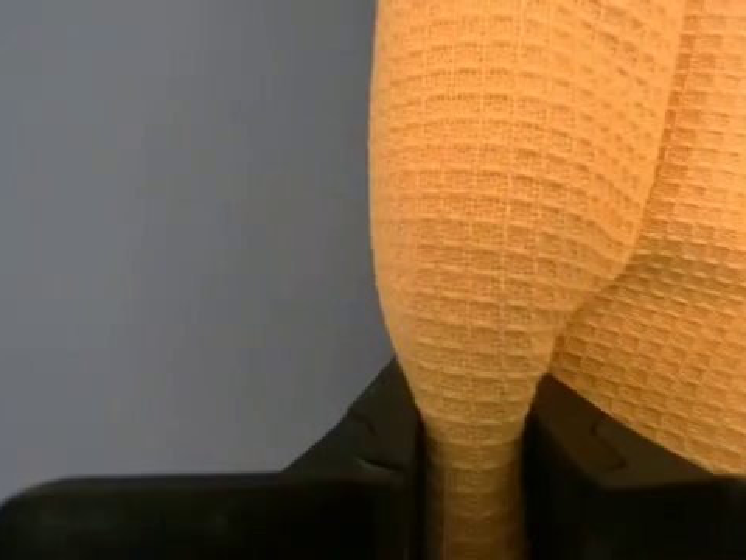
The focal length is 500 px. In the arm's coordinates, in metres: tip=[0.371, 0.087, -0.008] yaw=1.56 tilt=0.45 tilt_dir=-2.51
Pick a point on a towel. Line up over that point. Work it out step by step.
Towel: pixel (481, 408)
Spot straight below the gripper: (465, 368)
Offset right in the picture ~ 0.008 m
Offset up in the picture ~ -0.001 m
Picture right, in the arm's axes = (cos(yaw), sin(yaw)) = (cos(1.56), sin(1.56)) = (0.011, 1.000)
Picture up, in the arm's axes = (-sin(yaw), cos(yaw)) = (-1.000, 0.011)
Move = offset right * picture right + offset up * picture up = 0.008 * (0.011, 1.000) + (-0.001) * (-1.000, 0.011) = (0.001, 0.008) m
New position = tip + move = (0.371, 0.087) + (0.001, 0.008) = (0.372, 0.095) m
Distance to move = sqrt(0.001**2 + 0.008**2) = 0.008 m
Lined up before the move (within 0.02 m)? 0.008 < 0.02, so yes
